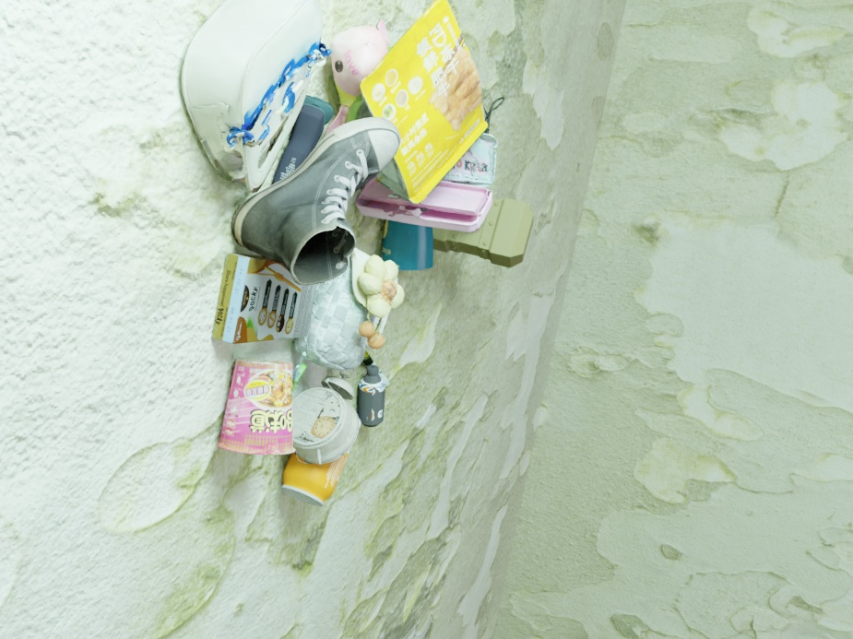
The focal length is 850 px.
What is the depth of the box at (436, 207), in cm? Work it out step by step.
Opposite edges: (360, 193), (489, 212)
Real span across the line of sight ~ 19.0 cm
Apparent span = sqrt((489 - 360)**2 + (212 - 193)**2) = 130 px
Depth = focal length * real span / apparent span = 850 * 19.0 / 130 = 124.2 cm
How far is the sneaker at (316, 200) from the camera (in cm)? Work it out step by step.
Opposite edges: (392, 123), (290, 275)
Real span across the line of sight ~ 21.1 cm
Apparent span = sqrt((392 - 290)**2 + (275 - 123)**2) = 183 px
Depth = focal length * real span / apparent span = 850 * 21.1 / 183 = 98.0 cm
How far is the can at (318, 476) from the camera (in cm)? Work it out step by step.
Opposite edges: (282, 473), (341, 473)
Real span across the line of sight ~ 8.8 cm
Apparent span = 341 - 282 = 59 px
Depth = focal length * real span / apparent span = 850 * 8.8 / 59 = 126.8 cm
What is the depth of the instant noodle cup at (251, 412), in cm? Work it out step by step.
Opposite edges: (255, 361), (255, 454)
Real span across the line of sight ~ 11.5 cm
Apparent span = 454 - 361 = 93 px
Depth = focal length * real span / apparent span = 850 * 11.5 / 93 = 105.1 cm
